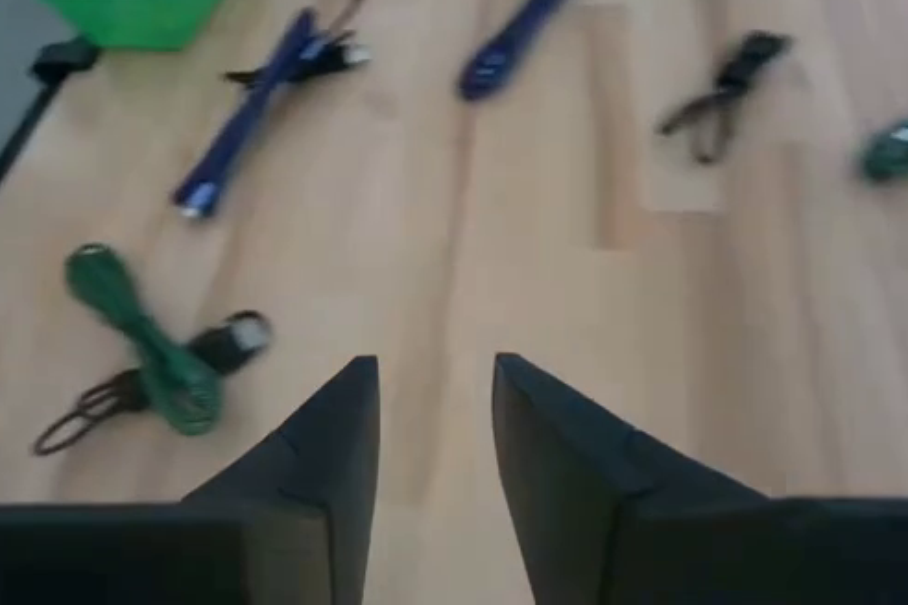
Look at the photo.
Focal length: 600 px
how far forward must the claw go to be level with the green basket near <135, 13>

About 38.2 centimetres.

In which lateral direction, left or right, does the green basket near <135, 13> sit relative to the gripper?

Left.

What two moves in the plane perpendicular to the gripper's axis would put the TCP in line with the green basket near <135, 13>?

19.4 centimetres to the left / 8.3 centimetres up.

